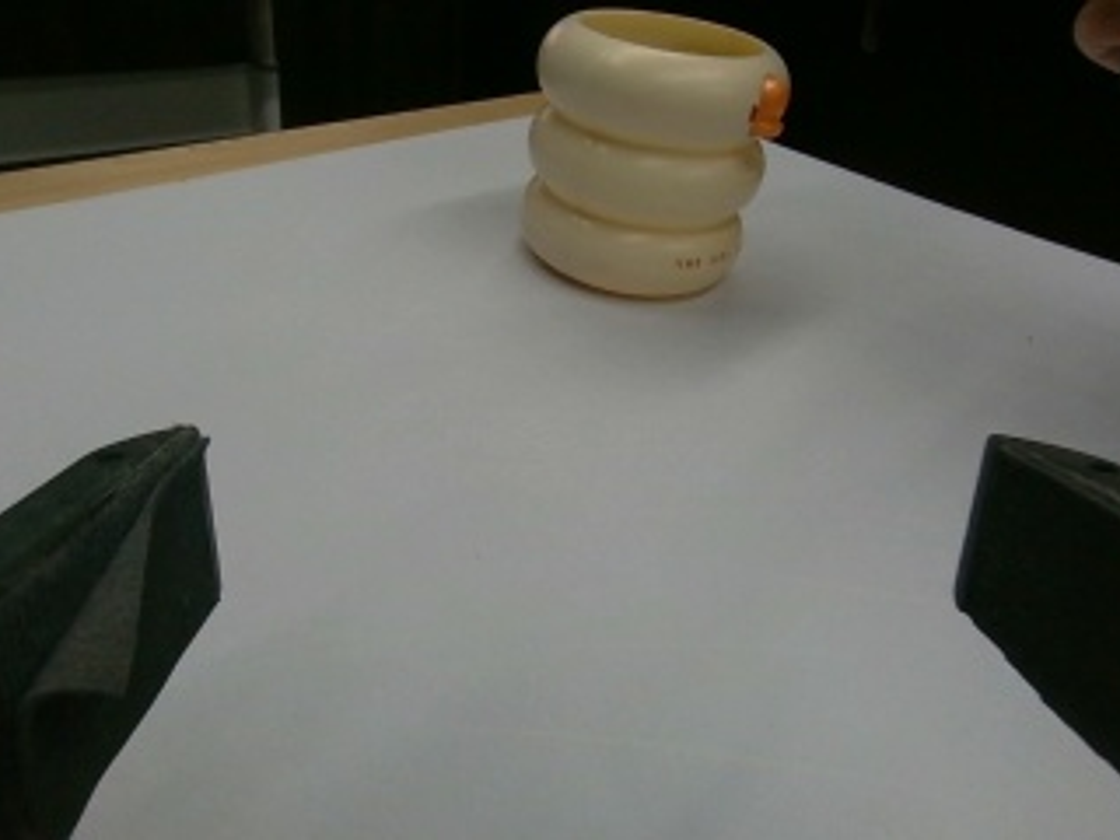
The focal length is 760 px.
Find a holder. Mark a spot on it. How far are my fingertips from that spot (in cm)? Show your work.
Where the fingertips would meet: pixel (572, 471), depth ≈ 11.4 cm
Holder: pixel (649, 148), depth ≈ 29.3 cm
Forward = object depth - fingertip depth = 29.3 - 11.4 = 17.9 cm
Right of the fingertips ≈ 4.5 cm
Down from the fingertips ≈ -11.2 cm
Total distance = √(forward² + right² + down²) = √(17.9² + 4.5² + (-11.2)²) = 21.6 cm
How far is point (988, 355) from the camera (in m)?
0.335
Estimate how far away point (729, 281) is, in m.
0.361
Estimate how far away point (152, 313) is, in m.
0.285
